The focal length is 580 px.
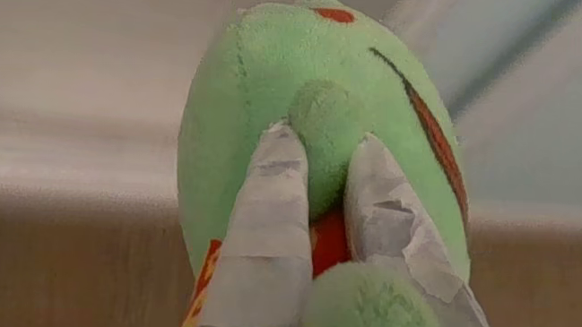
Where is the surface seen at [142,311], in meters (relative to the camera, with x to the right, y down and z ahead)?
(-0.200, 0.198, 0.765)

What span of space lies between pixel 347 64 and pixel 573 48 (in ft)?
1.510

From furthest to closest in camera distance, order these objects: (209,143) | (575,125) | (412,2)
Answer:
(575,125)
(412,2)
(209,143)

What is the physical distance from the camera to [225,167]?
0.494ft

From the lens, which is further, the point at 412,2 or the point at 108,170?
the point at 108,170

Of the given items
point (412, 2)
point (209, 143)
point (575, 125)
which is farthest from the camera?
point (575, 125)

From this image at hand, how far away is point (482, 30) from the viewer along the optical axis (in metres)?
0.567

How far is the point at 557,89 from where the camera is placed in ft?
1.974

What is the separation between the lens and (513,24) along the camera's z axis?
0.564 m

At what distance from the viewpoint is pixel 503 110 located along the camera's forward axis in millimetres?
627

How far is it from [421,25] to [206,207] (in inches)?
17.20

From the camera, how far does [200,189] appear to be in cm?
16.0

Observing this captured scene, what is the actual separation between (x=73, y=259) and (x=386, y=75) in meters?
0.700

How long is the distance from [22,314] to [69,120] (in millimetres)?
259

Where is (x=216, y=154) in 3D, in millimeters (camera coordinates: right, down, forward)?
(-20, -2, 153)

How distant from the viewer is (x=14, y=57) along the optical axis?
2.554 ft

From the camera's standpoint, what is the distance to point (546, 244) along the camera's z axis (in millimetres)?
1041

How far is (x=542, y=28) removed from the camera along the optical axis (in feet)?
1.864

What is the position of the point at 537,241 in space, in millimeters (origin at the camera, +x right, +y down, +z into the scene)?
(433, 137, 1028)

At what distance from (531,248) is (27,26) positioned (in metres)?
0.901

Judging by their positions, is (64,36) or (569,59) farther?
(64,36)

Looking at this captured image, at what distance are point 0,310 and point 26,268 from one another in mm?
61

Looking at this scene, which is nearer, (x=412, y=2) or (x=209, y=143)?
(x=209, y=143)
